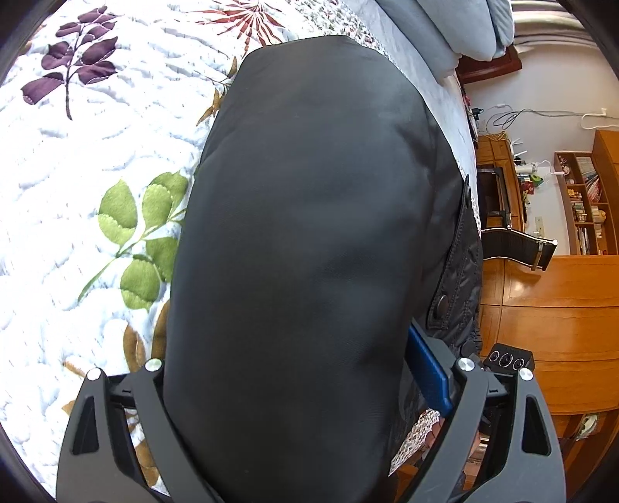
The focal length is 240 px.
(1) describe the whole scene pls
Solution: It's a wide-angle view of a bedroom, tilted sideways, with a dark folded garment on a white quilt printed with leaves and flowers. Grey-blue pillows or bedding are at the top, and brown furniture with shelves and some loose cables are along the right. Two dark gripper jaws come in from the bottom, one on each side of the garment.
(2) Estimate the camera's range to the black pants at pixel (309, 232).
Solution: 71 mm
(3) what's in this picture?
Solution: A folded black garment, possibly pants, is lying on a bed with a floral quilt, with gripper jaws at the bottom of the view.
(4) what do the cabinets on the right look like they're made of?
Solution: Wood, or a wood-look finish.
